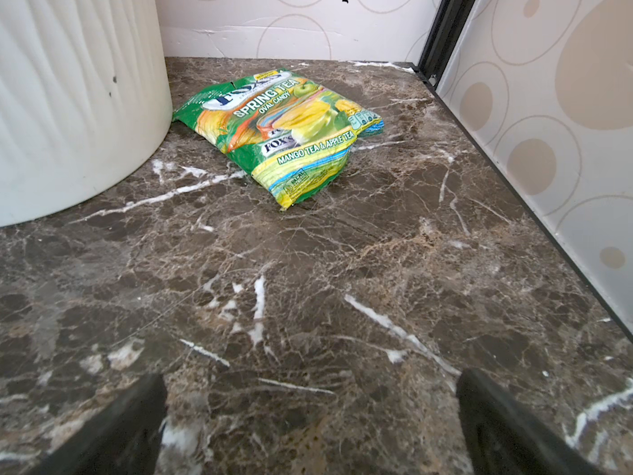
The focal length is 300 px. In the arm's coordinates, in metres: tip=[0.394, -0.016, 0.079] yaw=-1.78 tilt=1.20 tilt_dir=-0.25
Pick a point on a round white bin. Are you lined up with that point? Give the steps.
Round white bin: at (27, 102)
Going straight down, the gripper lands at: (294, 427)
Error right in the picture ≈ -0.146 m
Error up in the picture ≈ 0.117 m
Picture right, in the arm's axes = (cos(yaw), sin(yaw)) = (cos(-1.78), sin(-1.78)) = (-0.208, -0.978)
Picture up, in the arm's axes = (-sin(yaw), cos(yaw)) = (0.978, -0.208)
Move = error right · picture right + error up · picture up = -0.146 · (-0.208, -0.978) + 0.117 · (0.978, -0.208) = (0.145, 0.118) m
New position = tip + move = (0.394, -0.016) + (0.145, 0.118) = (0.539, 0.102) m
Length of the move = √(0.145² + 0.118²) = 0.187 m
Lined up (within 0.02 m)? 0.187 ≥ 0.02, so no
